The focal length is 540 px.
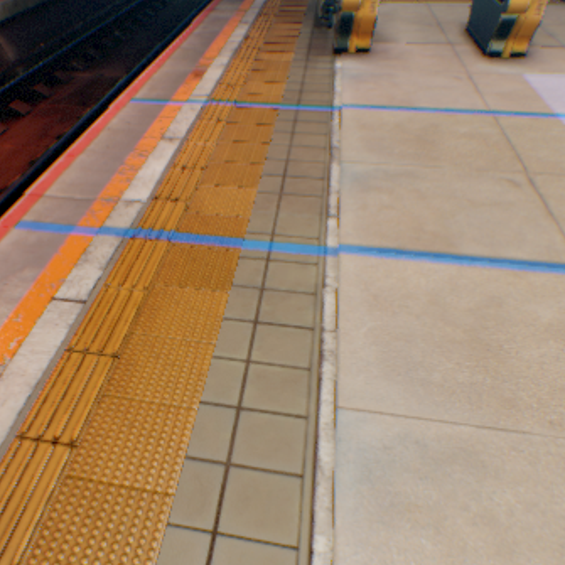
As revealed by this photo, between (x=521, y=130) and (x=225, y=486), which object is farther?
(x=521, y=130)

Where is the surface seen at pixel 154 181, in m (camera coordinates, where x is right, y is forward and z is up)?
(-1.13, 4.67, 0.85)

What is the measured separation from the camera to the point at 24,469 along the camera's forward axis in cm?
212

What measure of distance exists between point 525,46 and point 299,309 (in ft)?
21.5

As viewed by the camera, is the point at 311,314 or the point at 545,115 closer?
the point at 311,314

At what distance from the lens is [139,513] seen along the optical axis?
2038mm

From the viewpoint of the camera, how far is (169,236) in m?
3.87

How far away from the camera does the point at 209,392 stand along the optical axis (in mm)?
2667

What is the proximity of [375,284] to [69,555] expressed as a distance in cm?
241

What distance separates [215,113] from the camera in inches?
242

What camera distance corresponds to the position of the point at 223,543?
1991 mm

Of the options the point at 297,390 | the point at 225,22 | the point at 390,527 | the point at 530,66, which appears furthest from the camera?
the point at 225,22

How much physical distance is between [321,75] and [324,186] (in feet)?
10.9

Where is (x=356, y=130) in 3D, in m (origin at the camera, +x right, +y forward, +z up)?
(0.66, 5.83, 1.45)

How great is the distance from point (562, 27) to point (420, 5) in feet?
8.49

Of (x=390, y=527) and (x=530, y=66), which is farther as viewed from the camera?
(x=530, y=66)

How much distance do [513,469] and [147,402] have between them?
166 cm

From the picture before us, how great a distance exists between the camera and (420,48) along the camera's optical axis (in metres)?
8.75

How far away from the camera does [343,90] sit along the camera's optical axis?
6.94m

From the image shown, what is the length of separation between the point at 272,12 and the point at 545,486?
407 inches

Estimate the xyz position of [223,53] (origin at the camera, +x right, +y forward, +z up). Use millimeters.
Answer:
(-945, 8368, 3287)

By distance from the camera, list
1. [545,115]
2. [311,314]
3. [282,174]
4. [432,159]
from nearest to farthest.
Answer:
[311,314]
[282,174]
[432,159]
[545,115]

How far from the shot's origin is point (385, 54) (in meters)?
8.38
